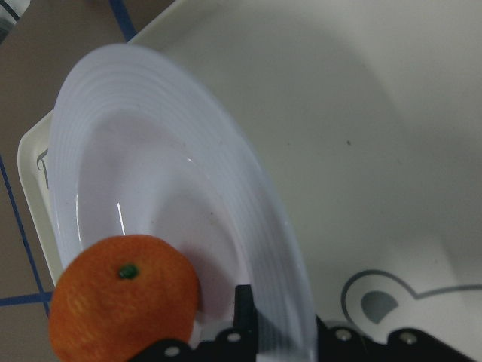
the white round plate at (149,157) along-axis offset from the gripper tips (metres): 0.05
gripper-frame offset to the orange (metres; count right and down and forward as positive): [-0.07, 0.00, 0.00]
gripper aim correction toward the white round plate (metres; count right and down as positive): [-0.06, -0.07]
